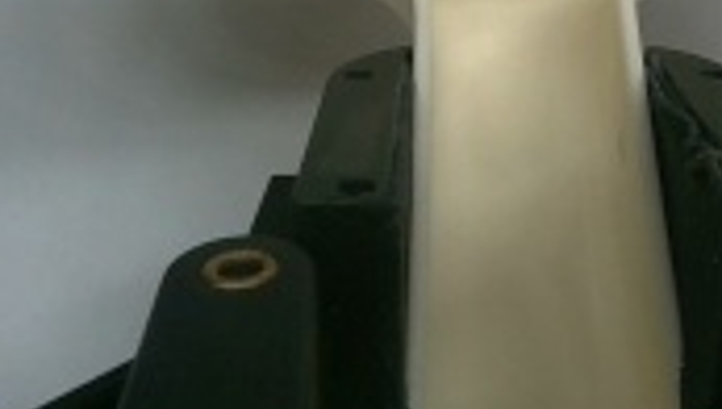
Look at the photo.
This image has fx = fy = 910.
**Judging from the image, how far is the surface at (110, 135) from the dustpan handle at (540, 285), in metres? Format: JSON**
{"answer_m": 0.119}

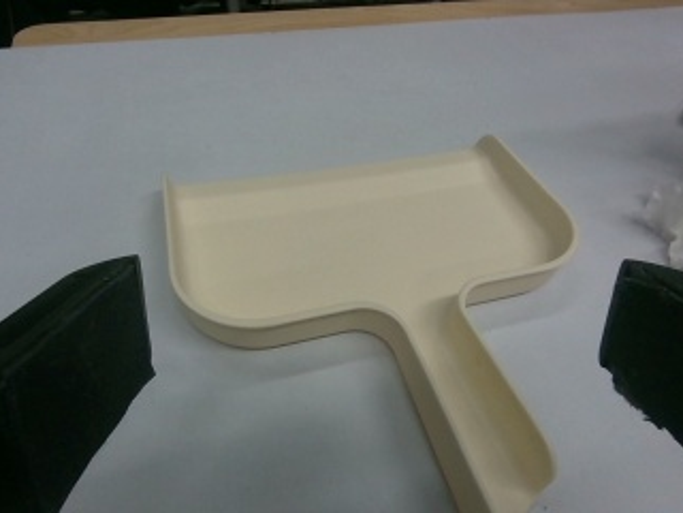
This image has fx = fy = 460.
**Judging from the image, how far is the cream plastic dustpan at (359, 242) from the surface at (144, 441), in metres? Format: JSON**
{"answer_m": 0.118}

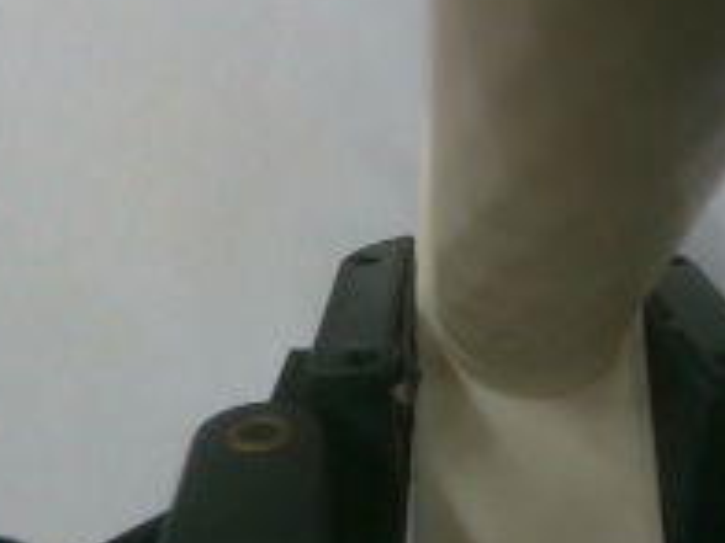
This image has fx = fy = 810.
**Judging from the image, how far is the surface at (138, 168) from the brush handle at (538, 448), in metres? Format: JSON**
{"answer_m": 0.162}

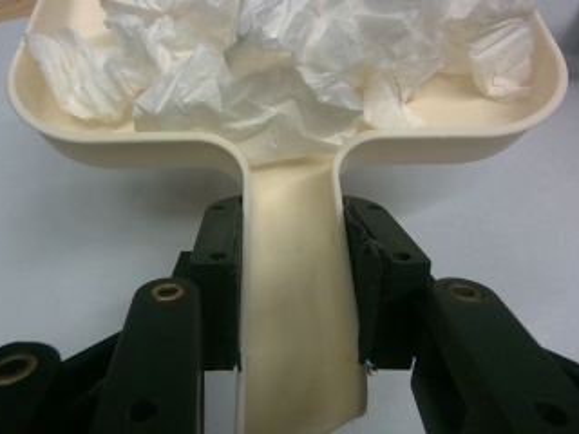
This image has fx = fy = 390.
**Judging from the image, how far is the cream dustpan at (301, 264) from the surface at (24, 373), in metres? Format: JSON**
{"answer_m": 0.063}

